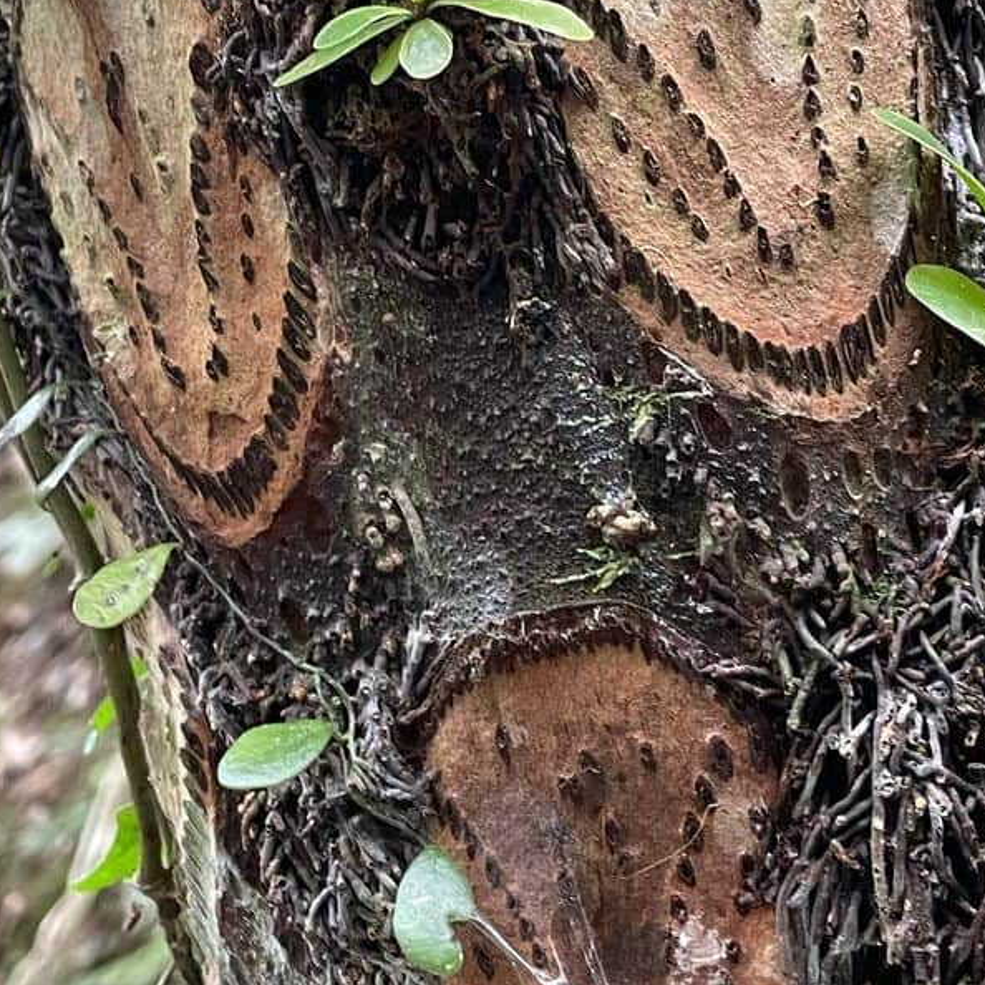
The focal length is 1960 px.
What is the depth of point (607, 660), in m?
0.220
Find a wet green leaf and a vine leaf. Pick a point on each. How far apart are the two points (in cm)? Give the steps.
Wet green leaf: at (523, 14), depth ≈ 21.4 cm
Vine leaf: at (433, 912), depth ≈ 21.3 cm
Gap in the image plane ≈ 9.9 cm
Depth gap = 21.4 - 21.3 = 0.1 cm
Total distance = √(gap in the image plane² + depth gap²) = √(9.9² + 0.1²) = 9.9 cm
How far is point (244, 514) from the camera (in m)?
0.239
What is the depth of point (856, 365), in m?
0.227
